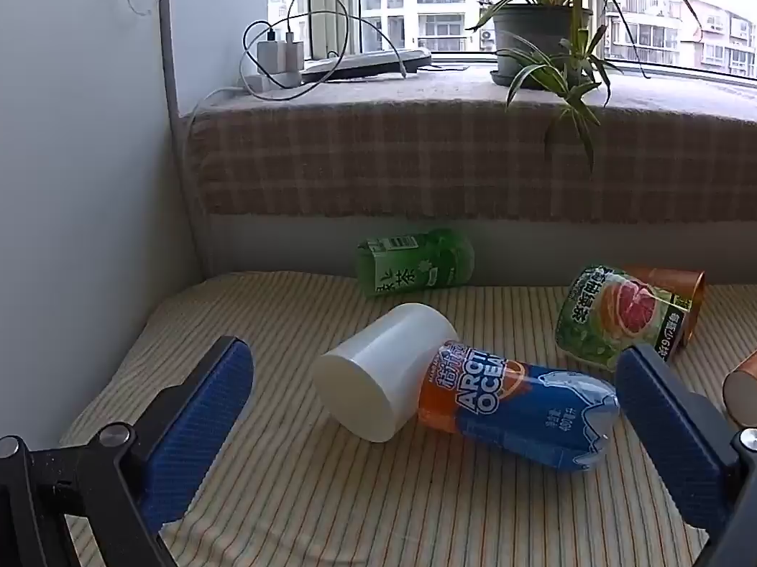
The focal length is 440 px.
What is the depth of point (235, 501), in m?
0.22
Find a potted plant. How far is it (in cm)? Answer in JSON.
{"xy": [540, 30], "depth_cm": 52.3}
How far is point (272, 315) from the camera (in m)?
0.42
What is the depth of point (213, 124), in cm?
47.7
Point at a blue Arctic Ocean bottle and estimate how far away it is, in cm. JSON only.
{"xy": [522, 411], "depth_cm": 24.4}
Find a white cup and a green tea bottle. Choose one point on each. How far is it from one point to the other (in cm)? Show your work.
White cup: pixel (375, 371), depth ≈ 26.2 cm
Green tea bottle: pixel (415, 260), depth ≈ 44.3 cm
Difference across the image ≈ 5.7 cm
Depth difference = 44.3 − 26.2 = 18.1 cm
Straight-line distance = √(difference across the image² + depth difference²) = √(5.7² + 18.1²) = 19.0 cm
